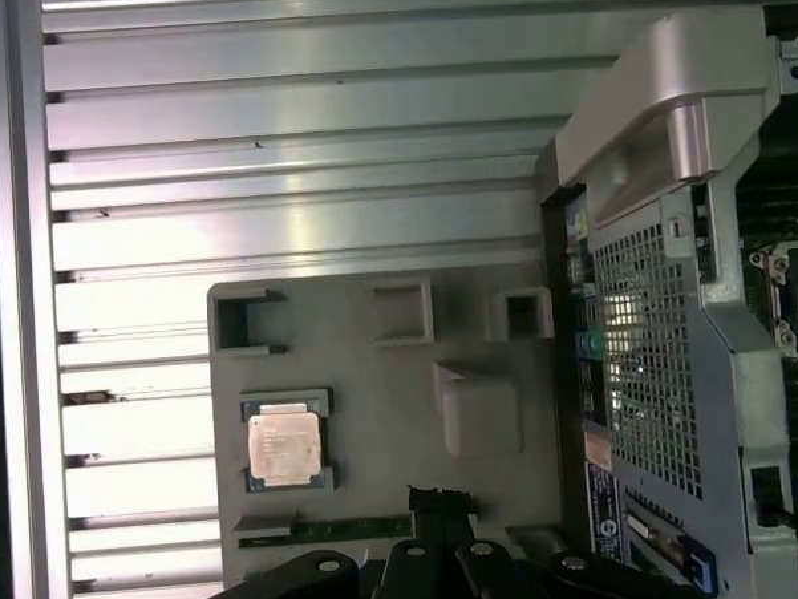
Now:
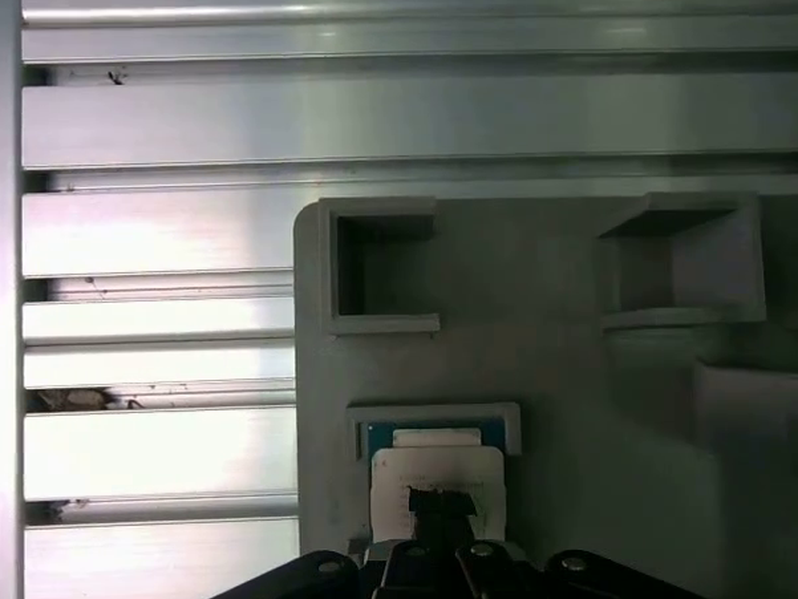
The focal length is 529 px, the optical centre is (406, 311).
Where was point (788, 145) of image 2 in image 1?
[489, 235]
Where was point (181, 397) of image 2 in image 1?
[149, 394]
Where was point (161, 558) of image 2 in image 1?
[141, 483]
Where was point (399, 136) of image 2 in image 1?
[264, 242]
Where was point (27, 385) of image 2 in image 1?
[63, 391]
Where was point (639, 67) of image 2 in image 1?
[402, 194]
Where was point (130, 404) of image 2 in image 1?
[121, 399]
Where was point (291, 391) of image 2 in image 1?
[209, 388]
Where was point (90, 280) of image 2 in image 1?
[95, 330]
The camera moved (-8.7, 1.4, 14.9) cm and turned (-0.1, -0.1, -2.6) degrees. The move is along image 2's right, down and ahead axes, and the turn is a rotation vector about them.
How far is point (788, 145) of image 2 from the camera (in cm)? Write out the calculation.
Same point in image 1: (489, 235)
Lens distortion: small
Without the rotation = (489, 235) rotated by (0.1, 0.1, 2.6) degrees = (493, 238)
Shift in x = 493 - 788 = -295 px
Pixels from centre = 493 - 406 = 87 px
Depth = (focal length · move right - pixels from centre · move ahead) / shift = (529 · (-8.7) - 87 · 14.9) / (-295) = (-4602.3 - 1296.3) / (-295) = -5898.6 / (-295) = 20.0 cm
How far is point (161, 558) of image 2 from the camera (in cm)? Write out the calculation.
Same point in image 1: (141, 483)
Lens distortion: small
Without the rotation = (141, 483) rotated by (0.1, 0.1, 2.6) degrees = (135, 470)
Shift in y = 470 - 558 = -88 px
Pixels from centre = 470 - 311 = 159 px
Depth = (focal length · move down - pixels from centre · move ahead) / shift = (529 · 1.4 - 159 · 14.9) / (-88) = (740.6 - 2369.1) / (-88) = -1628.5 / (-88) = 18.5 cm
